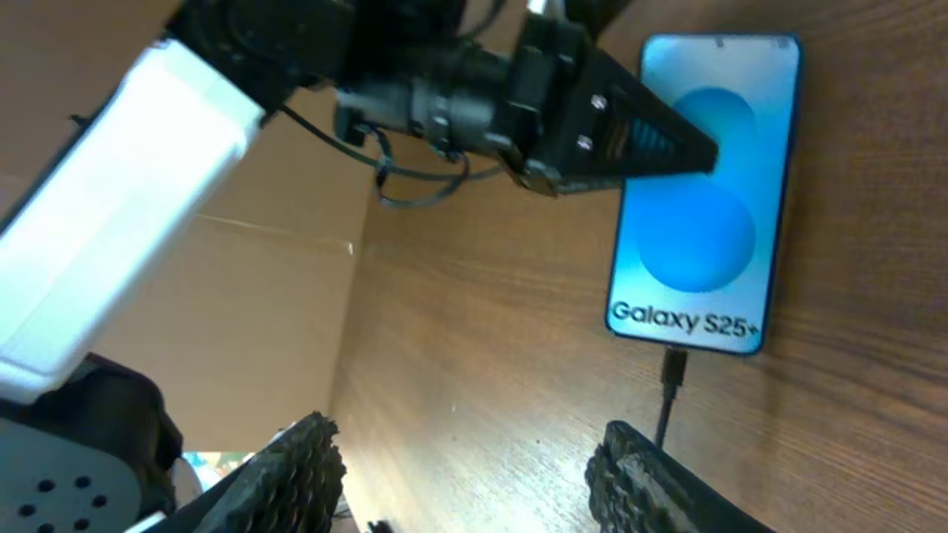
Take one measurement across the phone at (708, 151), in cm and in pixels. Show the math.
Actual size ≈ 15.7 cm
Edge pixels: (682, 346), (724, 36)
Size in pixels = √((724 − 682)² + (346 − 36)²) = 313 px
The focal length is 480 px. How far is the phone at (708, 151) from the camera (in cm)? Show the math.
Depth = focal length × actual size ÷ size in pixels = 480 × 15.7 ÷ 313 = 24.1 cm
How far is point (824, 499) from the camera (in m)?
0.20
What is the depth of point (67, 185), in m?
0.21
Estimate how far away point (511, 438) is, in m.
0.40
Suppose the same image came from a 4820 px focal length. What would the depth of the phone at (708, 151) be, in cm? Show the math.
Depth = focal length × actual size ÷ size in pixels = 4820 × 15.7 ÷ 313 = 241.8 cm
